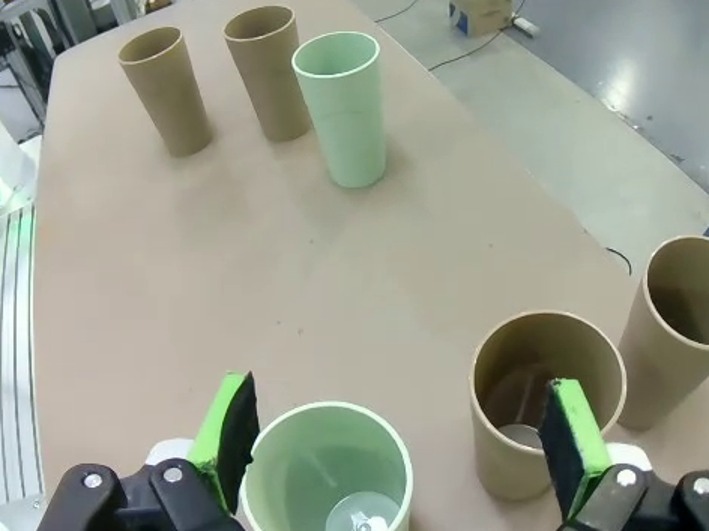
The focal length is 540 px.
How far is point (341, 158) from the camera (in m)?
0.583
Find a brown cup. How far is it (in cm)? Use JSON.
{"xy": [260, 56], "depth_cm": 58.9}
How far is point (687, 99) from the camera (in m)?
2.010
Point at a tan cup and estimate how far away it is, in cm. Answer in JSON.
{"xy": [697, 308], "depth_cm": 33.9}
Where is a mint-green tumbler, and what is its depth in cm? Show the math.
Position in the image: (334, 56)
Opposite edges: (334, 33), (344, 186)
Size in pixels = √((344 - 334)² + (186 - 33)²) = 153 px
Real size ≈ 17.2 cm
Distance from the camera = focal length · real size / size in pixels = 540 · 17.2 / 153 = 60.7 cm
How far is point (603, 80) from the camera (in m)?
2.163
